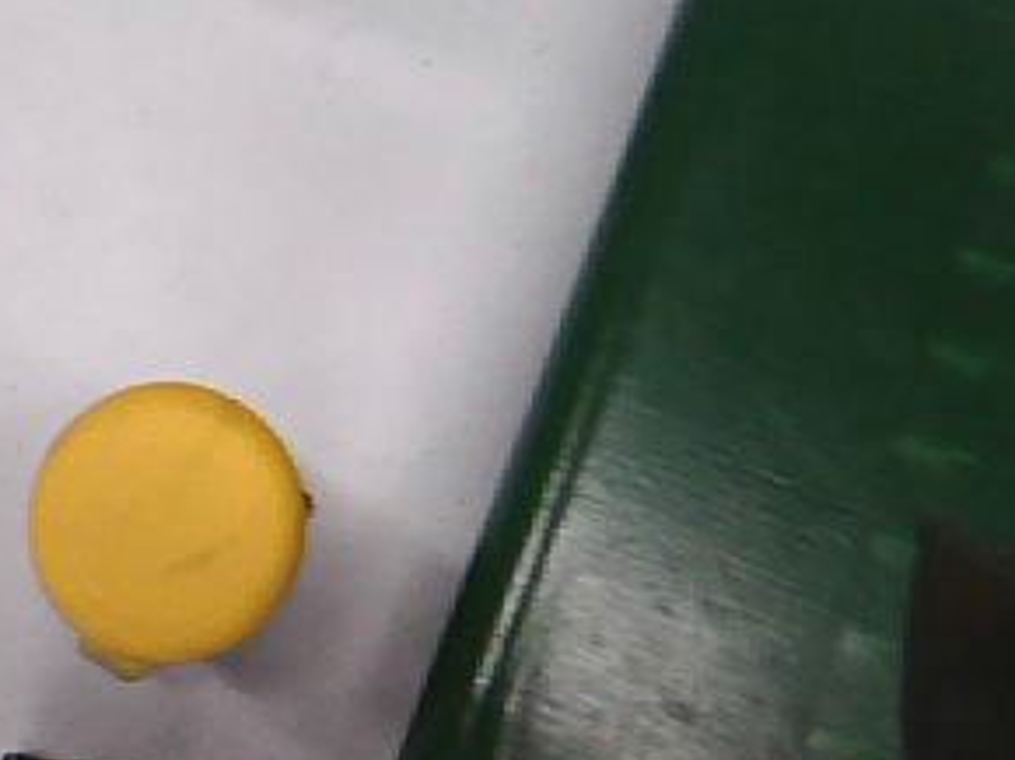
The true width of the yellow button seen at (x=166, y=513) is 3.8 cm.
